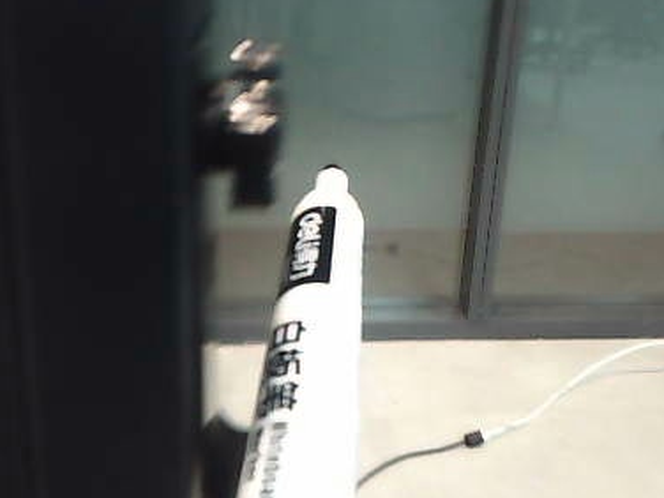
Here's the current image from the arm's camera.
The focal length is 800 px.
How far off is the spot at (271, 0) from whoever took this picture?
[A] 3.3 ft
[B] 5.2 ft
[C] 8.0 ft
B
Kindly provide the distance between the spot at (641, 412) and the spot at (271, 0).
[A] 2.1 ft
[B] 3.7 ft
B
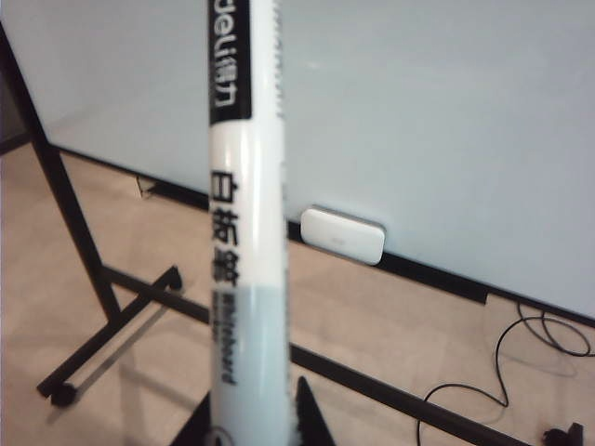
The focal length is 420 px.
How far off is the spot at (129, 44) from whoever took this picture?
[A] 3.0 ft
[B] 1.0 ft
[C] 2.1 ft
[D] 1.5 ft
C
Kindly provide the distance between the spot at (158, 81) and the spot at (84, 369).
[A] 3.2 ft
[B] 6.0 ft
A
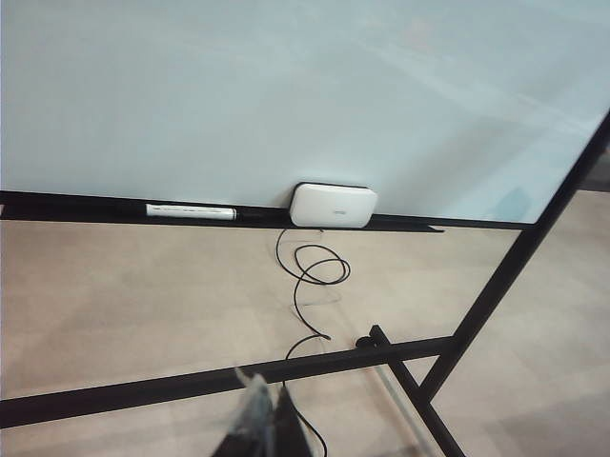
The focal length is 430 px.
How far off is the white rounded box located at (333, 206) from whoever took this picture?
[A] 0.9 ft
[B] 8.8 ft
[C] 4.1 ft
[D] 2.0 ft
D
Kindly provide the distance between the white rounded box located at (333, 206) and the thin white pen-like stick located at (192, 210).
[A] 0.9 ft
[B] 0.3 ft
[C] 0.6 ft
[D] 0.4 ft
C
